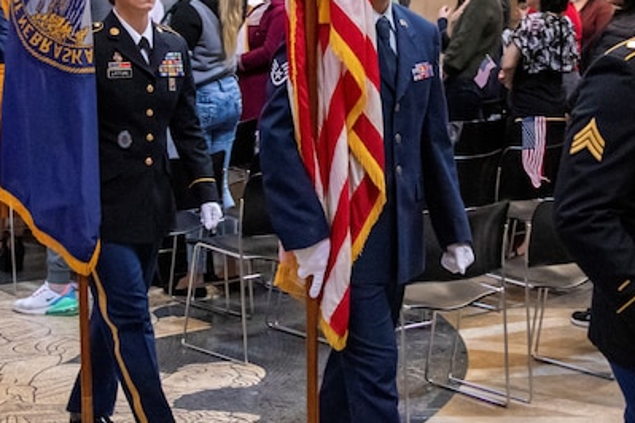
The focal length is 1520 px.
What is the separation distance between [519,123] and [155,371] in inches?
171

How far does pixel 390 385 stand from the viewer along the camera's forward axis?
461 centimetres

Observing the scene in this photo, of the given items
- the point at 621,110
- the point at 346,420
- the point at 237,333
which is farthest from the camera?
the point at 237,333

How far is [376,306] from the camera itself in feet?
15.3

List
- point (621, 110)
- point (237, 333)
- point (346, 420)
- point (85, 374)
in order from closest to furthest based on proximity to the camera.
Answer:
point (621, 110) → point (346, 420) → point (85, 374) → point (237, 333)

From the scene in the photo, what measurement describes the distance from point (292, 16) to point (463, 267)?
0.96m

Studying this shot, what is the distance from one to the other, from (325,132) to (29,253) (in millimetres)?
5453

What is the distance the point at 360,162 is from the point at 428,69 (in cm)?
43

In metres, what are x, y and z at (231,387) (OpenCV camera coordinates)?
(-0.38, 0.78, 6.77)

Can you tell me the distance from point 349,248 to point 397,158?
348mm

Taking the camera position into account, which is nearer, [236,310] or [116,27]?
[116,27]

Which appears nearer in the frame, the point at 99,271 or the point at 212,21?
the point at 99,271

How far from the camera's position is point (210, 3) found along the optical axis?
853 cm

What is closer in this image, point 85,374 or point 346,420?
point 346,420

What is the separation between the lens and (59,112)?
5648mm

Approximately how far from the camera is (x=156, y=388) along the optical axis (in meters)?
5.49

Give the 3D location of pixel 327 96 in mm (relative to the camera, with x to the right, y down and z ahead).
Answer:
(30, -362, 4760)

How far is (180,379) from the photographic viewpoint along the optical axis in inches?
271

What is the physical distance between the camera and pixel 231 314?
821cm

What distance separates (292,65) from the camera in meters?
4.75

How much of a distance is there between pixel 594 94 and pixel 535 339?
4084 millimetres

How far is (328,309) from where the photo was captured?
181 inches

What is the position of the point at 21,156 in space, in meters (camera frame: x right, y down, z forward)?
(-1.14, -0.21, 5.86)
